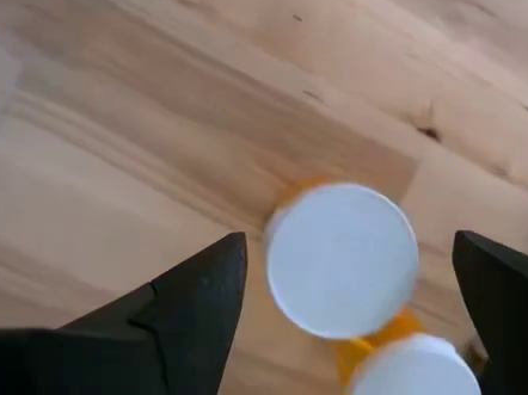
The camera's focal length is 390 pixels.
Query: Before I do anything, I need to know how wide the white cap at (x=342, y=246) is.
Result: About 1.9 inches
